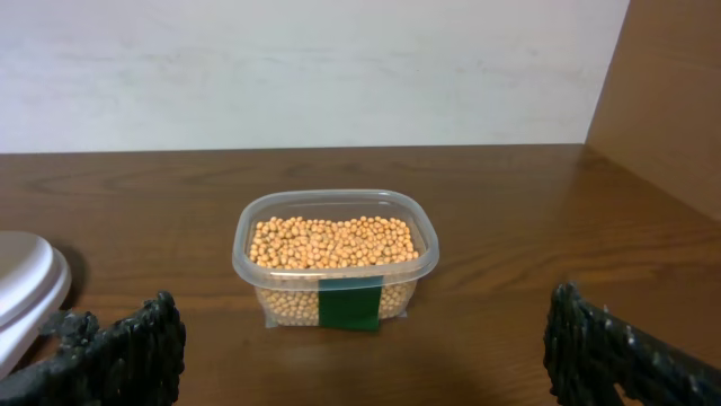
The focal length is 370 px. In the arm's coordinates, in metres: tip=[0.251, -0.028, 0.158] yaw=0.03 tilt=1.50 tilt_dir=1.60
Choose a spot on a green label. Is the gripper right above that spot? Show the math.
Green label: pixel (350, 305)
Where the gripper would land: below the picture
Gap right in the picture ~ -0.003 m
Gap up in the picture ~ 0.139 m
Picture right, in the arm's axes = (cos(yaw), sin(yaw)) = (cos(0.03), sin(0.03)) = (1.000, 0.030)
Picture up, in the arm's axes = (-sin(yaw), cos(yaw)) = (-0.030, 1.000)
Move = gap right * picture right + gap up * picture up = -0.003 * (1.000, 0.030) + 0.139 * (-0.030, 1.000) = (-0.007, 0.139) m
New position = tip + move = (0.251, -0.028) + (-0.007, 0.139) = (0.244, 0.111) m
Length of the move = sqrt((-0.007)**2 + 0.139**2) = 0.139 m
Lined up (within 0.02 m)? 0.139 >= 0.02, so no
